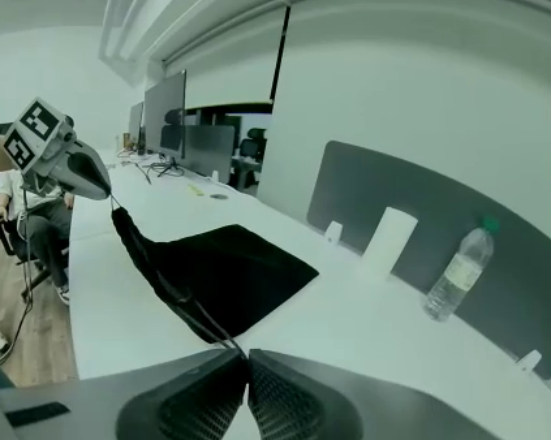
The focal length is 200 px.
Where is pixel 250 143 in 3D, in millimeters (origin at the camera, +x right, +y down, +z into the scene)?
(-322, -1054, 2683)

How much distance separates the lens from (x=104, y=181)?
0.268 meters

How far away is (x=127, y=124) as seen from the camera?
2245 mm

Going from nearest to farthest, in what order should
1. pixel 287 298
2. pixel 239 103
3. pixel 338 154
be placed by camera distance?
pixel 287 298
pixel 338 154
pixel 239 103

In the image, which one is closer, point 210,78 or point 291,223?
point 291,223

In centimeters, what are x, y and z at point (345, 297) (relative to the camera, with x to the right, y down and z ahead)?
(13.0, 13.6, 33.4)

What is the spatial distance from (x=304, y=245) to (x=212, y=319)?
31.3 cm

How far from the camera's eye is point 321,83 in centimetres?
75.7

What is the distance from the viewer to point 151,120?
0.979m

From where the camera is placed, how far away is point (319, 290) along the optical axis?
1.106 ft

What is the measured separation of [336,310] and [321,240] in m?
0.256

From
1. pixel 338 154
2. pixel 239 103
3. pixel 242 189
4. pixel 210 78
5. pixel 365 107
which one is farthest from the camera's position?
pixel 242 189

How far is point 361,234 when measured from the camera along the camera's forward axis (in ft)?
1.579

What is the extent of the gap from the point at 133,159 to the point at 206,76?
2.675 feet

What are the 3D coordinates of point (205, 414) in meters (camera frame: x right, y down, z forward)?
(-0.028, 0.082, 0.056)

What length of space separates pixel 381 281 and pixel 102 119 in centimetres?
335.6

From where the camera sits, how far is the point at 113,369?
0.127 meters

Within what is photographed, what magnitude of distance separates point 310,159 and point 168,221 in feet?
2.065

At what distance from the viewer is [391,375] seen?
0.647 feet

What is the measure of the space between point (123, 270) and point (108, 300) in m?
0.071

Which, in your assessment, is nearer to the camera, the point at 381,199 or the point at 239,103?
the point at 381,199

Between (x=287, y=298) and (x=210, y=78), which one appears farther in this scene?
(x=210, y=78)

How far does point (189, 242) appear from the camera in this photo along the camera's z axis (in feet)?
1.237
